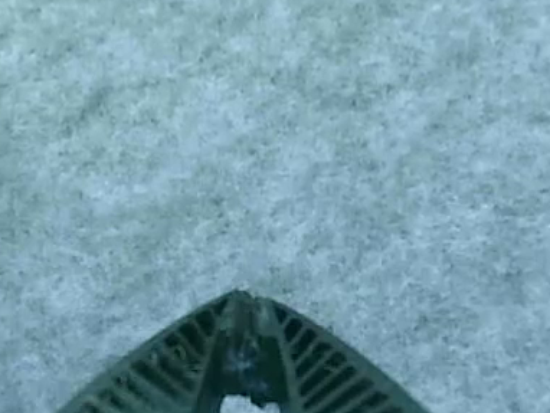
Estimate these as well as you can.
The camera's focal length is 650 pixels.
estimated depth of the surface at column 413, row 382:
0.139 m
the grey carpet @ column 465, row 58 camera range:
0.154 m
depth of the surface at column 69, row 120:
0.170 m
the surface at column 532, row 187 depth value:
0.144 m
